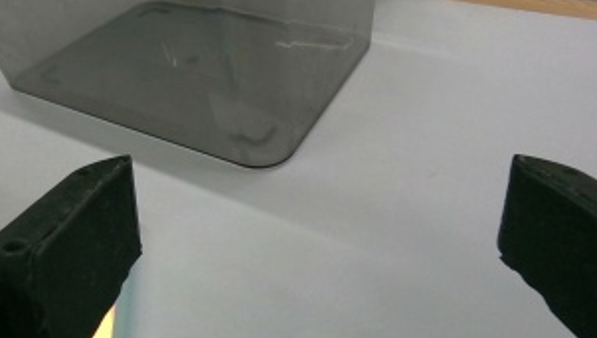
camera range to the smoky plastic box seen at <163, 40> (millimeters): 189
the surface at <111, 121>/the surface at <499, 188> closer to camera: surface at <499, 188>
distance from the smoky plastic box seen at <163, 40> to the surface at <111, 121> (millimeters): 90
